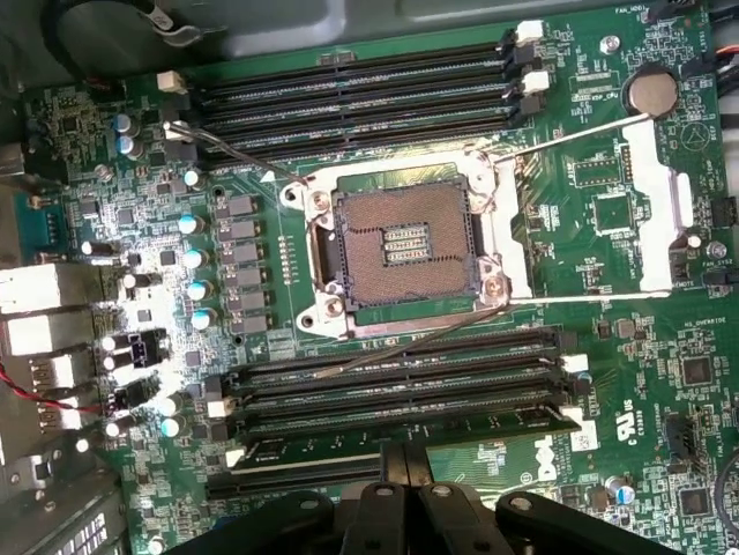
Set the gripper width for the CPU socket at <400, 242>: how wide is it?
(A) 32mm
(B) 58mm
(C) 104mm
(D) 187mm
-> B
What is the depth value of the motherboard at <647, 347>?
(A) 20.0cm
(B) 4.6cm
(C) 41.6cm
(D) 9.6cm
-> A
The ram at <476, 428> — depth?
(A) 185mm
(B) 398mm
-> A
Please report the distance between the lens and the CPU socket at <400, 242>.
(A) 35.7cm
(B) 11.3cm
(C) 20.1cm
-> C
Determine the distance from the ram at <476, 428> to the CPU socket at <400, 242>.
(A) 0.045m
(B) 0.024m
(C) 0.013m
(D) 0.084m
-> D
